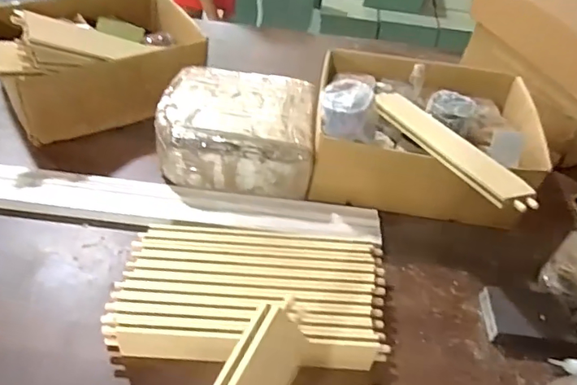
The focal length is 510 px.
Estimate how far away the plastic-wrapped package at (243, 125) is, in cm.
80.4
